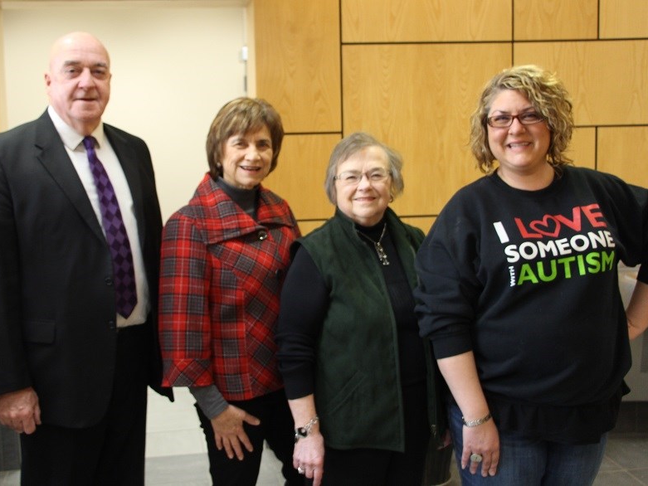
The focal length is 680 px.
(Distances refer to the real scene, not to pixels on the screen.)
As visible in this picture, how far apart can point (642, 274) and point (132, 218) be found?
1.49 metres

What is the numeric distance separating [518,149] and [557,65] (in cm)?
229

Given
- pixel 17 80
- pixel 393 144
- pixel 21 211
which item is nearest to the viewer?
pixel 21 211

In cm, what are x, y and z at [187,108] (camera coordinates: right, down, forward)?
(-112, -110, 555)

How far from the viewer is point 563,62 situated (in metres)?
3.68

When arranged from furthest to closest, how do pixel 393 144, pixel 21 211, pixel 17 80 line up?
pixel 17 80, pixel 393 144, pixel 21 211

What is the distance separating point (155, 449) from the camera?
3768 millimetres

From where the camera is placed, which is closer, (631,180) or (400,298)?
(400,298)

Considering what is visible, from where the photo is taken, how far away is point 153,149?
18.2 feet

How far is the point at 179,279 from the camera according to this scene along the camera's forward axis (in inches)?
74.5

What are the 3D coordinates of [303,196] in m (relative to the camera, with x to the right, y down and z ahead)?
(-0.11, -0.25, 3.59)

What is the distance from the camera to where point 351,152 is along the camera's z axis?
6.43 ft

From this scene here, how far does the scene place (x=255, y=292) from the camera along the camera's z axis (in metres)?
1.95

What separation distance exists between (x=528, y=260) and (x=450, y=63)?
2292mm

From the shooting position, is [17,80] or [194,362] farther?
[17,80]

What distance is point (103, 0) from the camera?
3.61 meters

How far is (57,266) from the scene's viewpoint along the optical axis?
6.07 ft

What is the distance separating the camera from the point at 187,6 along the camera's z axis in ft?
12.1

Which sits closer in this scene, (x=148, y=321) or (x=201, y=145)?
(x=148, y=321)

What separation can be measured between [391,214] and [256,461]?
0.84 meters

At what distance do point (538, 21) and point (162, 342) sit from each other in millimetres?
2783

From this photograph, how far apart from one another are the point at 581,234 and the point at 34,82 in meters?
4.85

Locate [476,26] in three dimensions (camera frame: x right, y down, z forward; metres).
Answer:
(0.81, -1.16, 3.63)
